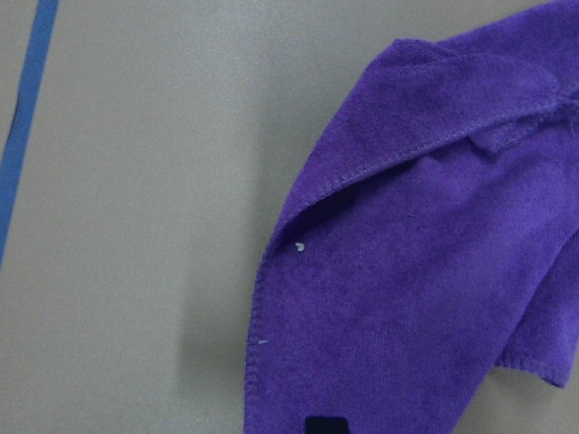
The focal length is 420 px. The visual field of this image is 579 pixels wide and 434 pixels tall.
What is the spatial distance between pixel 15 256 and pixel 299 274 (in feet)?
0.417

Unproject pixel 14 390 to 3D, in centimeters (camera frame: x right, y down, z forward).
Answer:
(-11.8, 7.5, 17.8)

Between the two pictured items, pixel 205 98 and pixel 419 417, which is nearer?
pixel 419 417

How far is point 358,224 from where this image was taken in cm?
19.7

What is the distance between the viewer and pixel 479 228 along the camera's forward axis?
190 mm

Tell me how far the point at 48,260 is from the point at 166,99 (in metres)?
0.092

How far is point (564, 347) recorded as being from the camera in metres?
0.182

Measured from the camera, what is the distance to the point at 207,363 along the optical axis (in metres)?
0.186

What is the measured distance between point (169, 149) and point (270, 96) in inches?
2.17

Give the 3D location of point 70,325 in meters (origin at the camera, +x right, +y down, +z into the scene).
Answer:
(-0.097, 0.048, 0.184)

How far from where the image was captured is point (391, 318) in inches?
7.25

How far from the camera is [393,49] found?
19.9cm

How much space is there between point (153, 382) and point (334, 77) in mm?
167

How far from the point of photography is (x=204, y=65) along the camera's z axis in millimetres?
205

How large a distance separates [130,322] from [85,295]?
0.023m

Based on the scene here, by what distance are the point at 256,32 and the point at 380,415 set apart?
0.189 m

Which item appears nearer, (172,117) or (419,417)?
(419,417)

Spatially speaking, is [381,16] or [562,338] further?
[381,16]

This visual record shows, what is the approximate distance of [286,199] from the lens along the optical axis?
0.199 meters

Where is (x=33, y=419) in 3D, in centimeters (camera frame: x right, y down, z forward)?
(-10.9, 8.6, 17.7)

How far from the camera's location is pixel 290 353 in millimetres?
184
